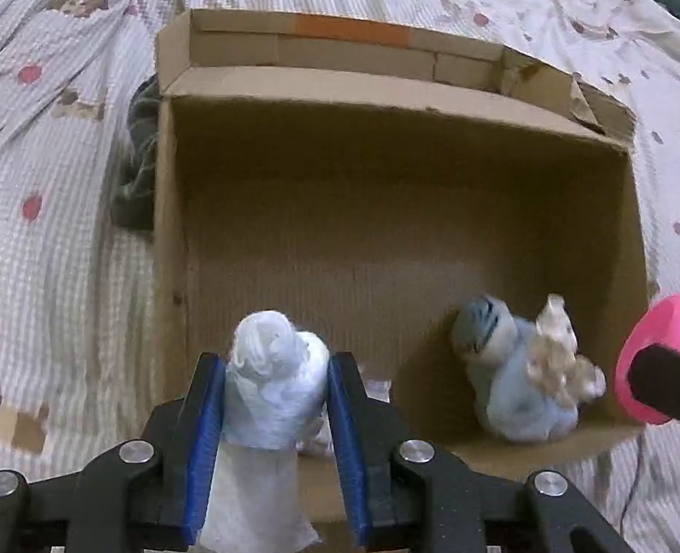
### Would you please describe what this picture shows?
A black gripper with blue-lined jaws holds a bundled white item over an open cardboard box with a light-blue soft item inside, all resting on a pale patterned fabric.

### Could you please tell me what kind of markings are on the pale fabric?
Reddish and brown spots and patches

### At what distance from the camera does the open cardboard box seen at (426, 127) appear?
8.8 inches.

